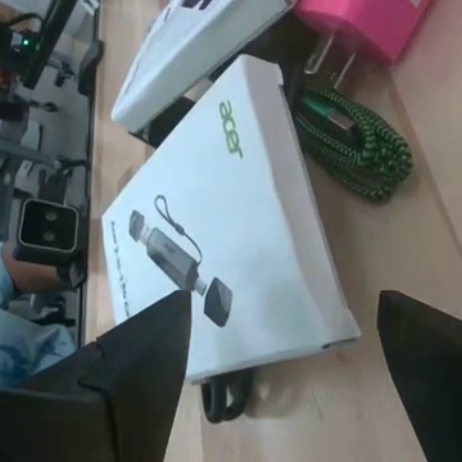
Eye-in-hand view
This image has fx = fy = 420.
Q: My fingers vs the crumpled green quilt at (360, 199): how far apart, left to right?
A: This image doesn't seem to have a crumpled green quilt in it.
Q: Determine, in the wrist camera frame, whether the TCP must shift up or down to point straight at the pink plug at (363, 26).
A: Up, in the image.
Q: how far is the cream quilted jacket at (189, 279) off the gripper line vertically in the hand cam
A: I'd need a view that shows the cream quilted jacket, and this one doesn't.
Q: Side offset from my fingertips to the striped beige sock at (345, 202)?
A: I don't see the striped beige sock anywhere in the frame.
